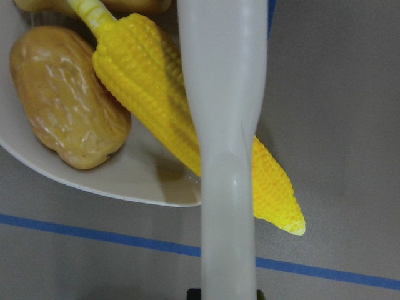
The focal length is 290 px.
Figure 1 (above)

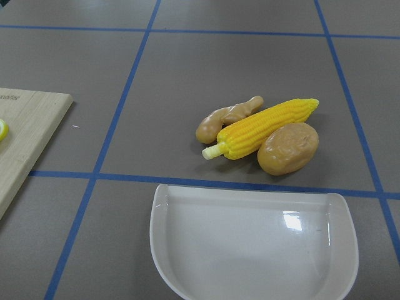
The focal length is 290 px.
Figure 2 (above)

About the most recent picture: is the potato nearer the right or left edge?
right
